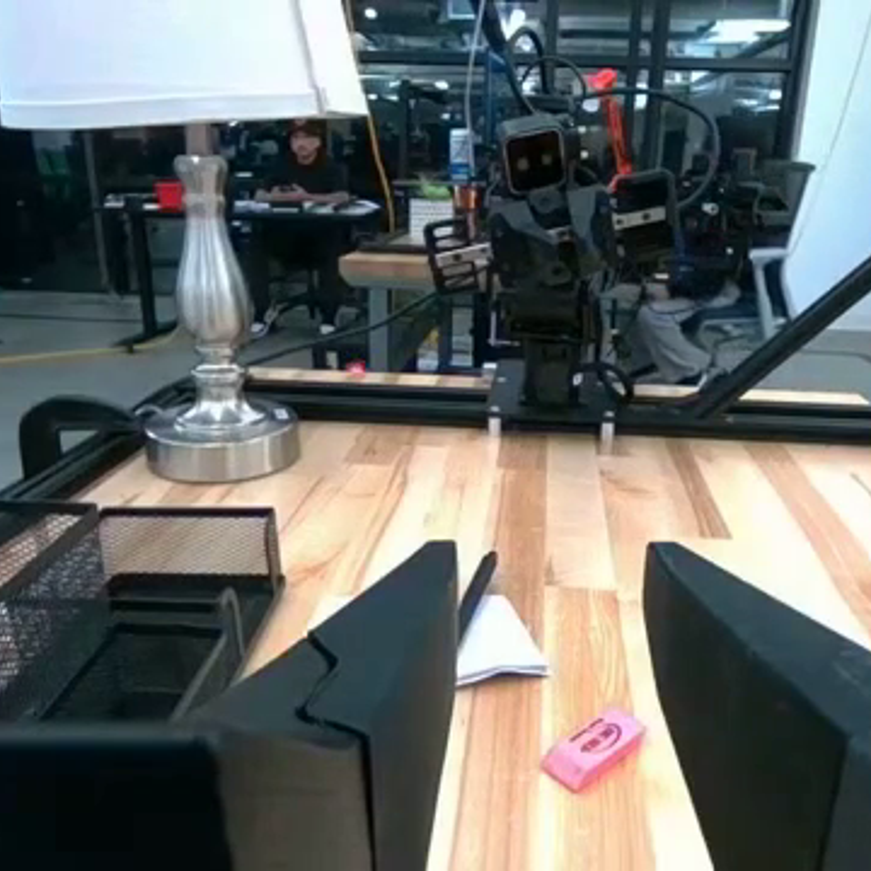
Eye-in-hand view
> From fingertips to the pink eraser, what's the distance?
A) 1.891 m
B) 0.263 m
C) 0.508 m
D) 0.980 m
B) 0.263 m
